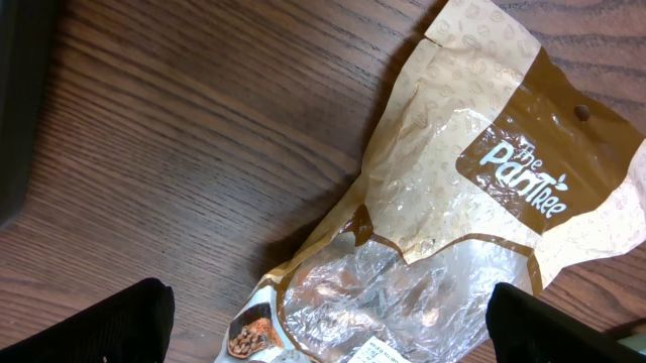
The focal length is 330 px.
If I'm the end effector, what's the offset to the PanTree bag at 495,197 from my fingertips? Use a full sentence. -> From the current fingertip position, the PanTree bag at 495,197 is reached by moving 3.0 inches to the right, 0.1 inches up and 2.3 inches forward.
